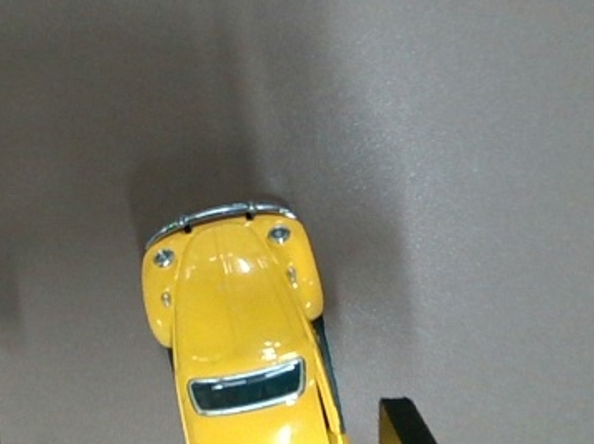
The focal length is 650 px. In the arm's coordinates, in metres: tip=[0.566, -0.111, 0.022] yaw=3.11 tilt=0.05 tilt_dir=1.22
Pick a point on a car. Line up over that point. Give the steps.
Car: pixel (253, 413)
Going straight down, the gripper lands at: (191, 408)
Error right in the image ≈ 0.015 m
Error up in the image ≈ 0.009 m
Image right, in the arm's axes = (cos(yaw), sin(yaw)) = (cos(3.11), sin(3.11)) = (-1.000, 0.032)
Image up, in the arm's axes = (-sin(yaw), cos(yaw)) = (-0.032, -1.000)
Move = error right · image right + error up · image up = 0.015 · (-1.000, 0.032) + 0.009 · (-0.032, -1.000) = (-0.015, -0.009) m
Goal = tip + move = (0.566, -0.111) + (-0.015, -0.009) = (0.551, -0.120) m
Length of the move = √((-0.015)² + (-0.009)²) = 0.017 m
Lined up before the move (within 0.02 m)? 0.017 < 0.02, so yes
